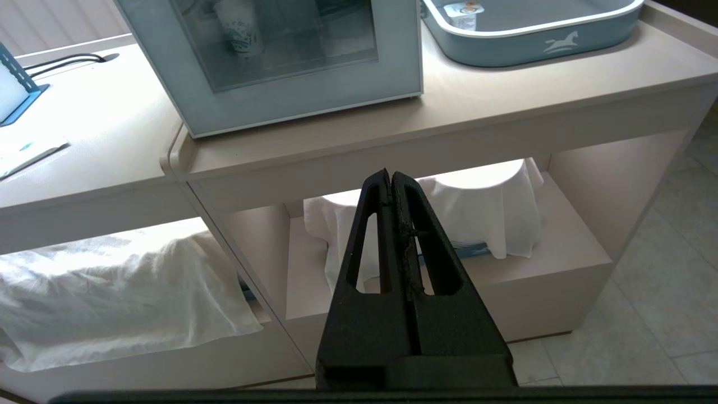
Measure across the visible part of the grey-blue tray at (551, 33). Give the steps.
True size ≈ 33.6 cm
Edges: (431, 33), (631, 33)
Apparent size = 631 - 431 = 200 px
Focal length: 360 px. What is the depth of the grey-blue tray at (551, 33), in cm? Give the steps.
Distance = focal length * true size / apparent size = 360 * 33.6 / 200 = 60.5 cm
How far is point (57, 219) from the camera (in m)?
0.584
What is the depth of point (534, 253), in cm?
91.7
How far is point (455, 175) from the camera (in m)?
0.792
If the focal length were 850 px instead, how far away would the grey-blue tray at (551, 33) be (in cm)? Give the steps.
Distance = focal length * true size / apparent size = 850 * 33.6 / 200 = 142.8 cm
